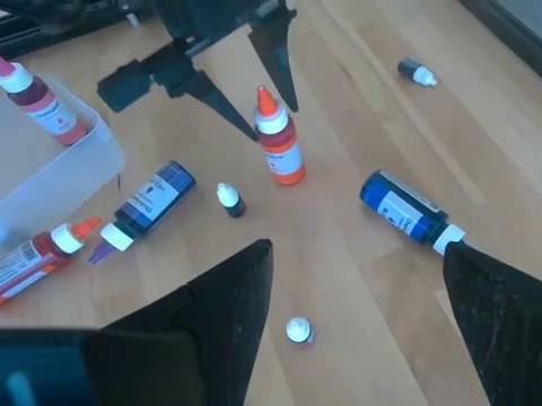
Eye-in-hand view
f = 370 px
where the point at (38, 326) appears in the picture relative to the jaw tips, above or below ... below
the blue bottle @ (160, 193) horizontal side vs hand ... left
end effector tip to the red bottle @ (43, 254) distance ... 0.345 metres
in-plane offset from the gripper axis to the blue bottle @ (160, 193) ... left 0.166 metres and down 0.058 metres
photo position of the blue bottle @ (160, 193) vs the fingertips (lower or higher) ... higher
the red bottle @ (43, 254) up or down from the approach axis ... down
